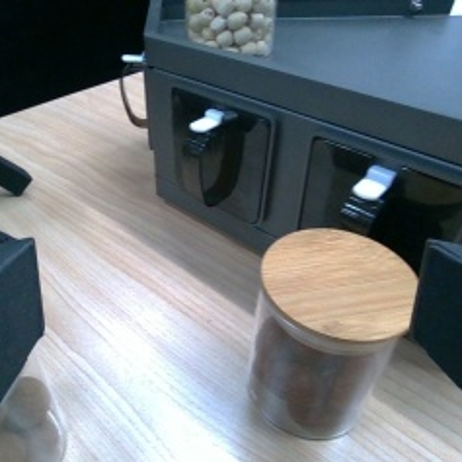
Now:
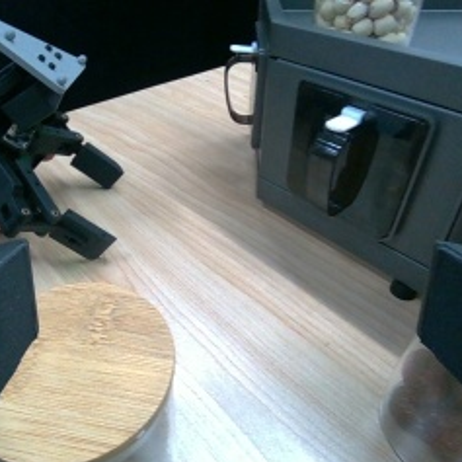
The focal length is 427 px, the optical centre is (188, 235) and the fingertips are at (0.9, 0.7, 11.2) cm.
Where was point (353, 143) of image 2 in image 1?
[219, 140]
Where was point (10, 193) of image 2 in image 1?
out of view
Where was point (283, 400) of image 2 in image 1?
[166, 372]
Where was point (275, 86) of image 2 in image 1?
[155, 93]
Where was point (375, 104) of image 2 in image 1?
[230, 106]
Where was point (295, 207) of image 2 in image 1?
[185, 201]
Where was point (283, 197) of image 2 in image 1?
[176, 193]
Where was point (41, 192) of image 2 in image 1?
out of view
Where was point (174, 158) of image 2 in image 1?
[85, 163]
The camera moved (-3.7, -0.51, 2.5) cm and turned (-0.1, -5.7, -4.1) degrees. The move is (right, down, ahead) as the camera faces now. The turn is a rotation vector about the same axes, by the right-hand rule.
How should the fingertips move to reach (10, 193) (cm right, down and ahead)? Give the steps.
In image 1: out of view, so can't triangulate
Depth by eye ≈ 21.4 cm
Right of the camera = (x - centre x) · depth / focal length = (10 - 188) · 21.4 / 427 = -8.9 cm
Down from the camera = (y - centre y) · depth / focal length = (193 - 235) · 21.4 / 427 = -2.1 cm
From the fingertips = (right, down, depth) - fingertips = (-8.9, -2.1, 21.4) - (0.9, 0.7, 11.2) = (-9.8, -2.8, 10.2) cm
Between the fingers? no
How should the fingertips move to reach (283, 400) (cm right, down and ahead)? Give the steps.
In image 1: (166, 372)
Lens distortion: small
With the camera's turn undone = (166, 372) rotated by (0.1, 5.7, 4.1) degrees = (199, 371)
Parallax in x = 199 - 283 = -84 px
Pixels from centre = 199 - 188 = 11 px
Depth = (focal length · move right - pixels from centre · move ahead) / parallax = (427 · (-3.7) - 11 · 2.5) / (-84) = (-1579.9 - 27.5) / (-84) = -1607.4 / (-84) = 19.1 cm
Right of the camera = (x - centre x) · depth / focal length = (283 - 188) · 19.1 / 427 = 4.2 cm
Down from the camera = (y - centre y) · depth / focal length = (400 - 235) · 19.1 / 427 = 7.4 cm
From the fingertips = (right, down, depth) - fingertips = (4.2, 7.4, 19.1) - (0.9, 0.7, 11.2) = (3.3, 6.7, 7.9) cm
Between the fingers? no
